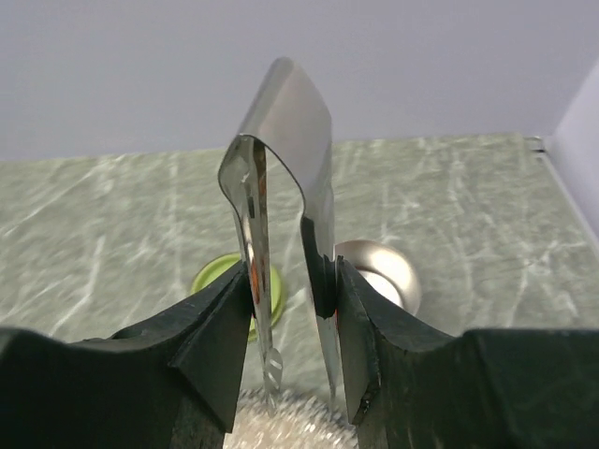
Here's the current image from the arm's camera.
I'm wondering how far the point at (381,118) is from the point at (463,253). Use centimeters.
24.4 centimetres
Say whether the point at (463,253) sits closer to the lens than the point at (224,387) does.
no
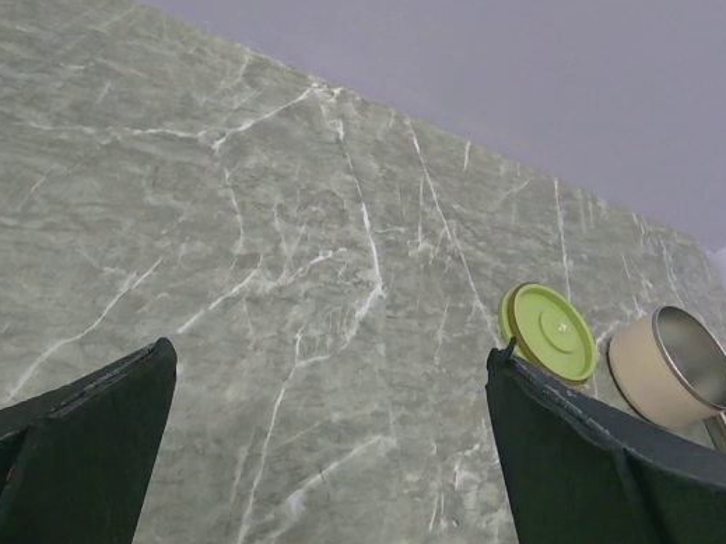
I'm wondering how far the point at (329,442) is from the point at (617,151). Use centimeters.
57.9 centimetres
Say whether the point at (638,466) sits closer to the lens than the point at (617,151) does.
yes
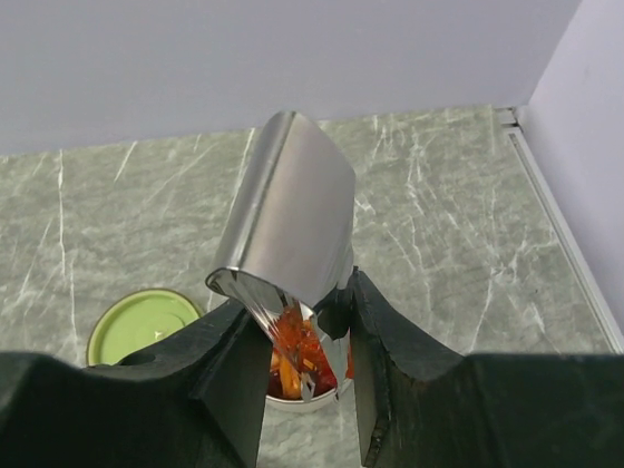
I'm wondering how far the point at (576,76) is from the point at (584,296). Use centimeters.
25.3 centimetres
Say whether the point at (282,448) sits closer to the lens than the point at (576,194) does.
yes
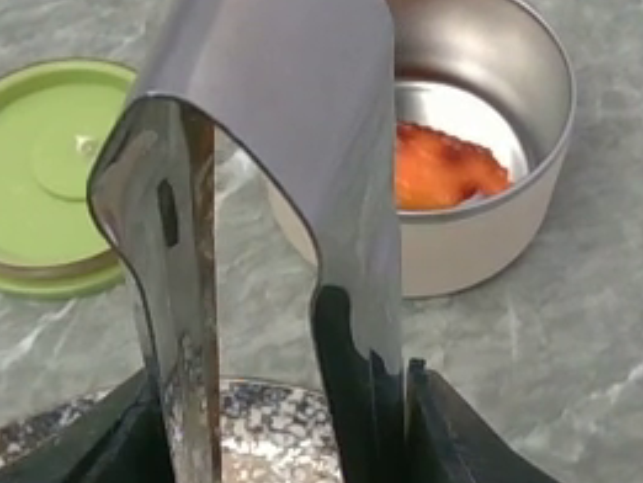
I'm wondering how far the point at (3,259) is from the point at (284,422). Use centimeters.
13.2 centimetres
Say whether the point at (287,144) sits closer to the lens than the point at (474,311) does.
yes
